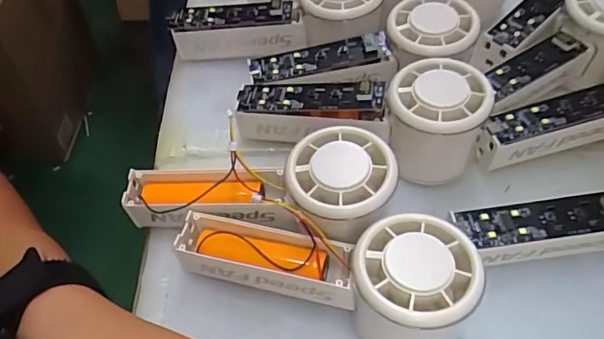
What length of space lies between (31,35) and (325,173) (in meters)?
1.069

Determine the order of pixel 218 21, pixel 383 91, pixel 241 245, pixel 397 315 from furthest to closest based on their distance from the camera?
1. pixel 218 21
2. pixel 383 91
3. pixel 241 245
4. pixel 397 315

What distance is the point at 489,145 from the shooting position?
32.1 cm

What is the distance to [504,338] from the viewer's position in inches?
10.62

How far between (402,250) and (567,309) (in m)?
0.118

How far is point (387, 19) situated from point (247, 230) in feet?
0.579

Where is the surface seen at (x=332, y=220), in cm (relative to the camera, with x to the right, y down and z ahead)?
(1.5, 2.6, 24.8)

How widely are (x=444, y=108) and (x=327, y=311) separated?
0.426 ft

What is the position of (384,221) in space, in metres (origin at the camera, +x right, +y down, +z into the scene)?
(0.040, 0.025, 0.246)

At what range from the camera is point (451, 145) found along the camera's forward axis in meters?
0.313

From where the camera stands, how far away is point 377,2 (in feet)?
1.147

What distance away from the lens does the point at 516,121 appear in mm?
318

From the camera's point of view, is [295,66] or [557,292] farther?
[295,66]

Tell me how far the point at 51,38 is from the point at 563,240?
1.169 meters

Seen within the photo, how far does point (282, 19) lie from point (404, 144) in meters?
0.128

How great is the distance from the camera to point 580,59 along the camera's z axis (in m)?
0.352

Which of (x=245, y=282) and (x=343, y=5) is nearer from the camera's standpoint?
(x=245, y=282)

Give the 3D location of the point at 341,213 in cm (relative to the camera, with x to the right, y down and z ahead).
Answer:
(1.9, 2.2, 24.5)

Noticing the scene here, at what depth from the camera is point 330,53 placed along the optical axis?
1.122 ft

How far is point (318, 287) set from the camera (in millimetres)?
250

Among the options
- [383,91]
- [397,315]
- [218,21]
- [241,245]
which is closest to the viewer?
[397,315]

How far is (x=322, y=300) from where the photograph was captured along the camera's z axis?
259 millimetres

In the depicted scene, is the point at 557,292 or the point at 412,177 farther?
the point at 412,177
